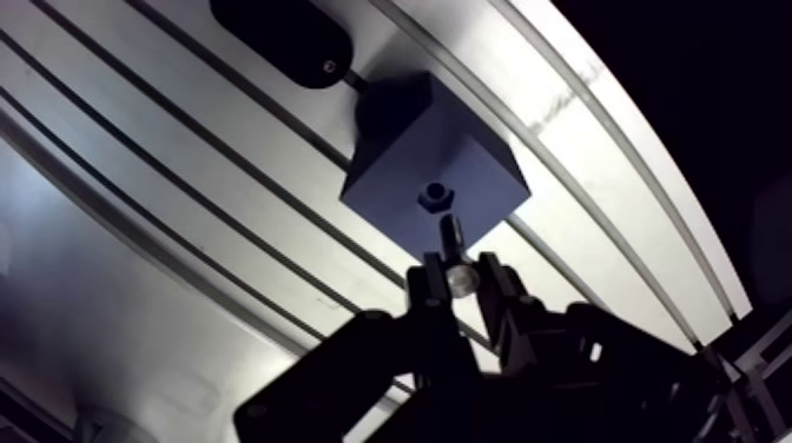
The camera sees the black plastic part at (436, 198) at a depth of 24.8 cm.
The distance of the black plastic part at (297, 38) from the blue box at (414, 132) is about 10.0 cm.
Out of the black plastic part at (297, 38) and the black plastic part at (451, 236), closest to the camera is the black plastic part at (451, 236).
